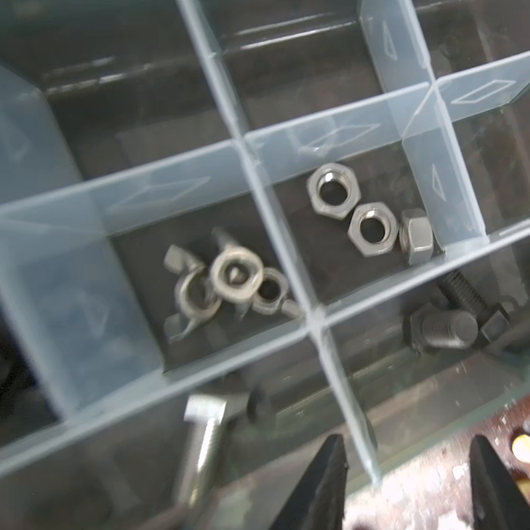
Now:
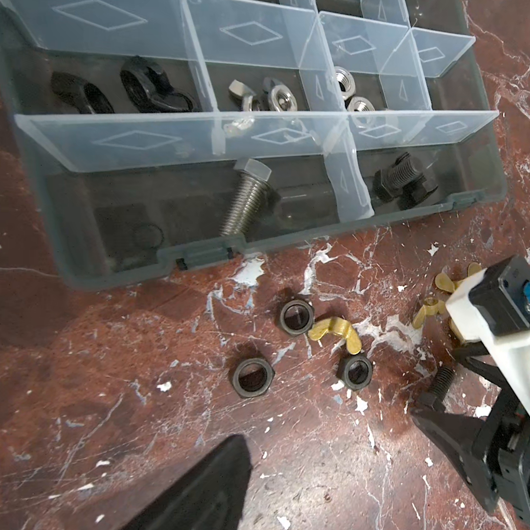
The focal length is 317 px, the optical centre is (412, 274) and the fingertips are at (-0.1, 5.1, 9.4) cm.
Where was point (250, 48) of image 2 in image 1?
[176, 200]
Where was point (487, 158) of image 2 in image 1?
out of view
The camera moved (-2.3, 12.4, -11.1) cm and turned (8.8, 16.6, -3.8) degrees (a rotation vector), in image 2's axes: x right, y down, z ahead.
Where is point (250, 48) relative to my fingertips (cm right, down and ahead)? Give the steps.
Match in image 1: (176, 200)
Lens distortion: small
Corrected for the turn = (176, 200) rotated by (-8.8, -16.6, 3.8) degrees = (7, 211)
Parallax in x = 7 - 250 = -243 px
Pixels from centre = 7 - 412 = -405 px
Depth = (focal length · move right - pixels from centre · move ahead) / parallax = (317 · (-2.3) - (-405) · (-11.1)) / (-243) = (-729.1 - 4495.5) / (-243) = -5224.6 / (-243) = 21.5 cm
Right of the camera ≈ -11.0 cm
Down from the camera ≈ -14.4 cm
Offset = (right, down, depth) - fingertips = (-11.0, -14.4, 21.5) - (-0.1, 5.1, 9.4) = (-10.9, -19.5, 12.1) cm
Is that point where the fingertips would close? no
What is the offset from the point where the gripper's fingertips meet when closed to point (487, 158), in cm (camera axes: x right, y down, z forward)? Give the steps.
Match in image 1: out of view, so can't triangulate
Estimated depth ≈ 30.0 cm
Right of the camera ≈ 7.1 cm
Down from the camera ≈ -10.3 cm
Offset = (right, down, depth) - fingertips = (7.1, -10.3, 30.0) - (-0.1, 5.1, 9.4) = (7.2, -15.4, 20.6) cm
Is that point where the fingertips would close? no
